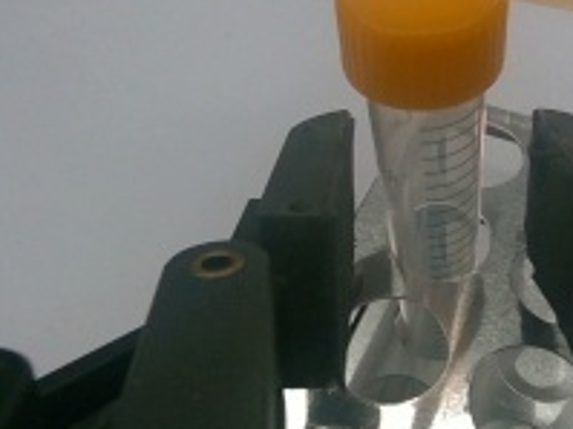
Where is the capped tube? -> It is between the gripper's jaws, above a shiny metal rack with round holes.
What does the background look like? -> The background is a plain, pale grey surface.
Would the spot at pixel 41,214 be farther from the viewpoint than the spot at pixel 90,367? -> yep
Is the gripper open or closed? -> The gripper is open, with a gap between its dark jaws.
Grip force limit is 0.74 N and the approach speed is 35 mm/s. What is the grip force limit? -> 0.74 N
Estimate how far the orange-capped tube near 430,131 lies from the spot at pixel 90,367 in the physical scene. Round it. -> Roughly 0.05 m.
